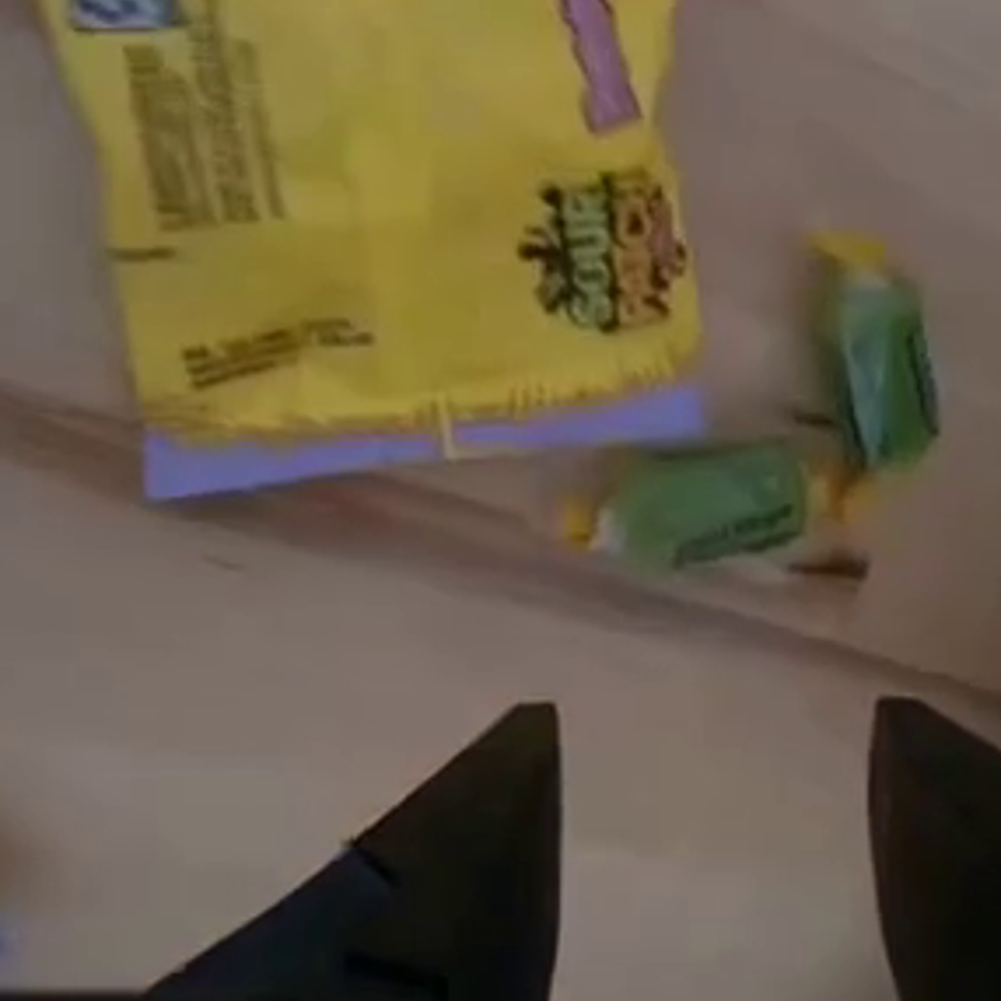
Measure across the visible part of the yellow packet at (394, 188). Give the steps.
Actual span ≈ 7.4 cm
Edge pixels: (103, 206), (673, 172)
Apparent span = √((673 - 103)² + (206 - 172)²) = 571 px
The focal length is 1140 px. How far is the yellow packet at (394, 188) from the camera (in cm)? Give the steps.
Depth = focal length · actual span / apparent span = 1140 · 7.4 / 571 = 14.8 cm
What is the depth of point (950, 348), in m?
0.184
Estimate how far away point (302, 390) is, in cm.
15.5
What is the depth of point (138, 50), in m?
0.136
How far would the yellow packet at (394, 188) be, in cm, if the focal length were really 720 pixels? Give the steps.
Depth = focal length · actual span / apparent span = 720 · 7.4 / 571 = 9.3 cm
